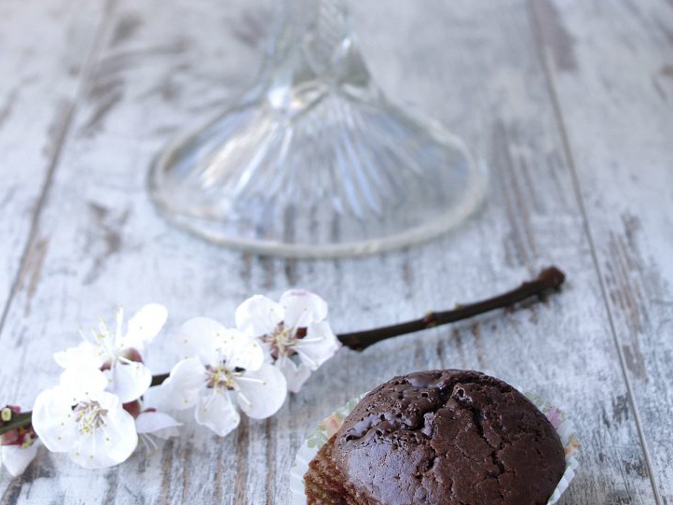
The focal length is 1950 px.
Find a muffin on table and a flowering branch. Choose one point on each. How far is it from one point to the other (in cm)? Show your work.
Muffin on table: at (437, 468), depth ≈ 51.1 cm
Flowering branch: at (197, 380), depth ≈ 56.8 cm
Offset in the image plane ≈ 6.7 cm
Depth offset = 56.8 - 51.1 = 5.7 cm
Distance = √(offset in the image plane² + depth offset²) = √(6.7² + 5.7²) = 8.8 cm
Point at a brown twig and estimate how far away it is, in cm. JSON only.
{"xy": [363, 340], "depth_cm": 59.5}
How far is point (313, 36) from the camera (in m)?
0.708
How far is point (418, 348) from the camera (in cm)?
60.8
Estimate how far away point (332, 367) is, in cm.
60.0
